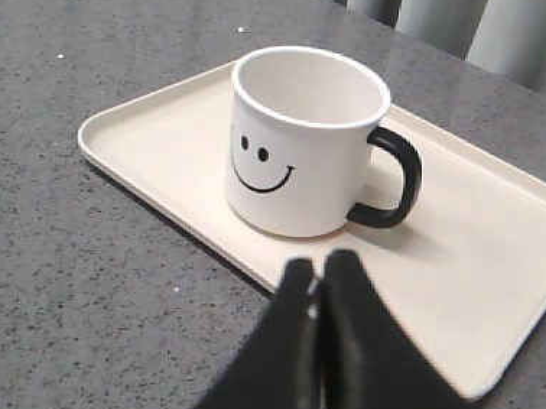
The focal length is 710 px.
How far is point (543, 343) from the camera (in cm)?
39.8
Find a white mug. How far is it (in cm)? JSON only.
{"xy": [309, 104], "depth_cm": 46.6}
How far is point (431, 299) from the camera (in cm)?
40.8
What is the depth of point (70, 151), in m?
0.470
